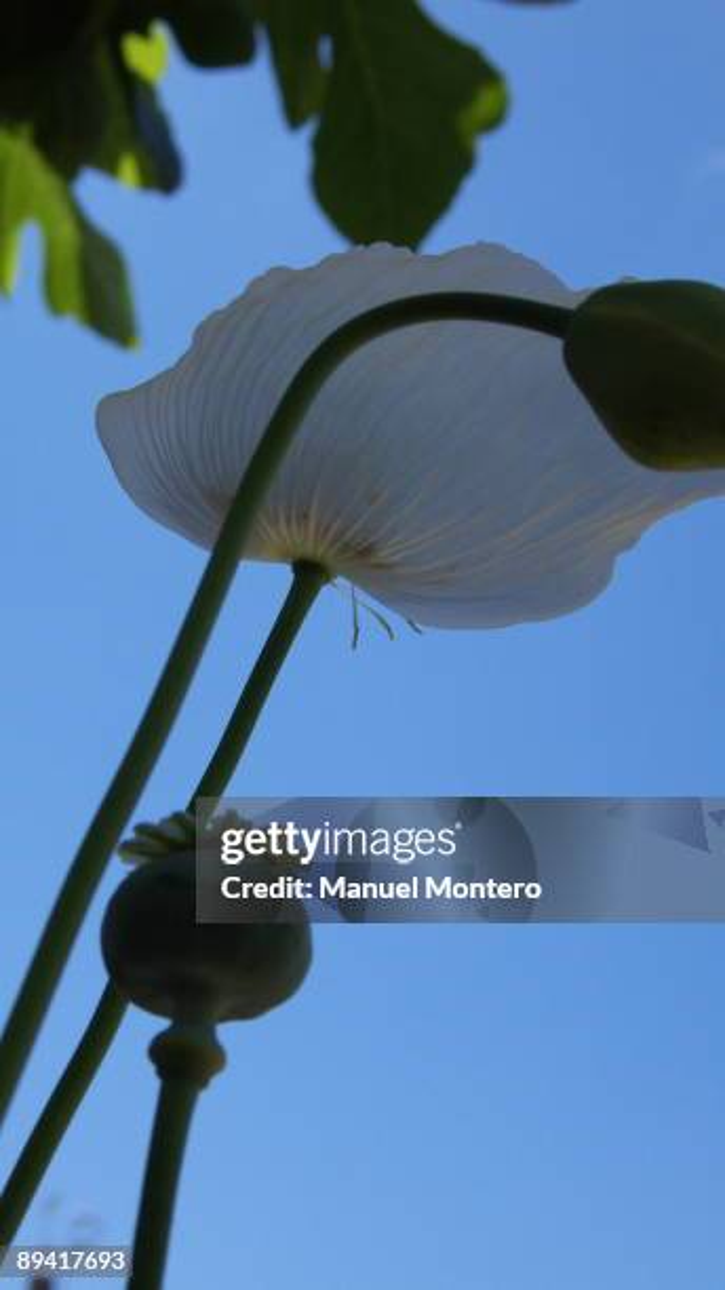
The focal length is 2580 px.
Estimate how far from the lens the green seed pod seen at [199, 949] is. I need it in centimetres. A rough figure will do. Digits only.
42
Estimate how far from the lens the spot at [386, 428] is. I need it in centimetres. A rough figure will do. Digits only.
59
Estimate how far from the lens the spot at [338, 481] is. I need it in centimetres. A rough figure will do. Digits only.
61
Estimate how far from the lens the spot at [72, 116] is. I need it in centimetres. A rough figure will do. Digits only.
34
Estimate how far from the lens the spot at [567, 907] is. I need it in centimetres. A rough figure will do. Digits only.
56
